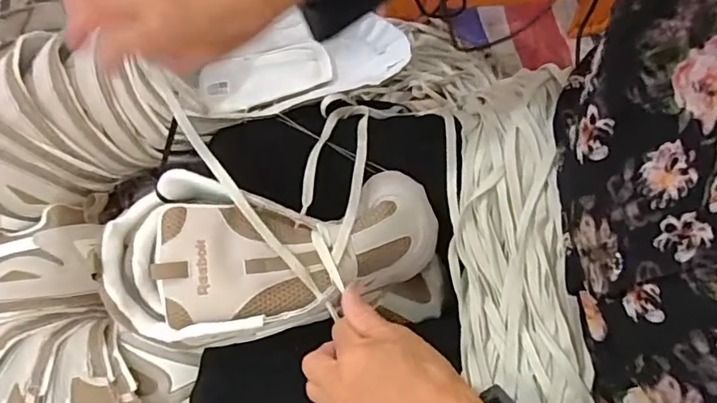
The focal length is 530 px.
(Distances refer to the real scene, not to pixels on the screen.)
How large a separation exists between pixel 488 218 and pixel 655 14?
21.2cm

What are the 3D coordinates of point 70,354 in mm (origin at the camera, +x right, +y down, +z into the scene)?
(-245, 130, 448)

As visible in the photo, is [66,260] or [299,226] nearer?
[299,226]

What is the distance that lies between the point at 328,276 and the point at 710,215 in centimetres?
24.9

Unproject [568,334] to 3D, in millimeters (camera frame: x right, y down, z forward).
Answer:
(147, 93, 367)

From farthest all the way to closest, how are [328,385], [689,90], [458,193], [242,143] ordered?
[242,143]
[458,193]
[328,385]
[689,90]

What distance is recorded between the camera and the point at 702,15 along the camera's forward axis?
221mm

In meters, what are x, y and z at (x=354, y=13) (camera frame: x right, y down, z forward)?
(-0.003, -0.141, 0.395)

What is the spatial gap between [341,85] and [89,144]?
249mm

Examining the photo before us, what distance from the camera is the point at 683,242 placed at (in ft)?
0.758

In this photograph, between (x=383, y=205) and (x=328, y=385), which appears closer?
(x=328, y=385)

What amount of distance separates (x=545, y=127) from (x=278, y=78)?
27.5 centimetres

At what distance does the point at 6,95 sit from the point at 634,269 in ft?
1.728

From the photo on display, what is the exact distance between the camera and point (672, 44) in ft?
0.774

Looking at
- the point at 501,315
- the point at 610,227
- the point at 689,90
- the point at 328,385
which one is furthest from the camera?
the point at 501,315

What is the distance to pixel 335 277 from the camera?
392mm

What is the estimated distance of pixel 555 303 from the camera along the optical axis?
0.373 metres

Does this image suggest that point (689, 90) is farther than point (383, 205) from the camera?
No

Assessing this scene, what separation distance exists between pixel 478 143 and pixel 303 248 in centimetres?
17.1

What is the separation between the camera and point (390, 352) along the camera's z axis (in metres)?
0.331

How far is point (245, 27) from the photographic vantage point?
0.338 m

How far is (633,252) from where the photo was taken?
256 mm

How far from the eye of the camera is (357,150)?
0.440m
